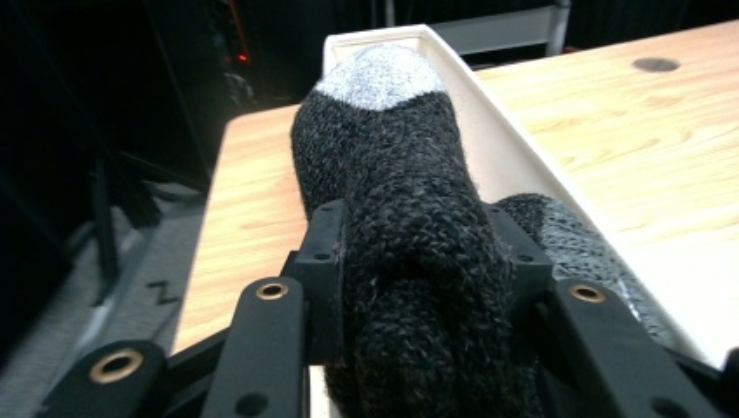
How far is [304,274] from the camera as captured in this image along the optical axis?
75 mm

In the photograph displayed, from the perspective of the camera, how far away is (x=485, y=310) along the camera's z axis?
6.9cm

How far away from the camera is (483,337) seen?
0.227ft

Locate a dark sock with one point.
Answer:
(410,218)

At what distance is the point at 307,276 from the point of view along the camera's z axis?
0.07 m
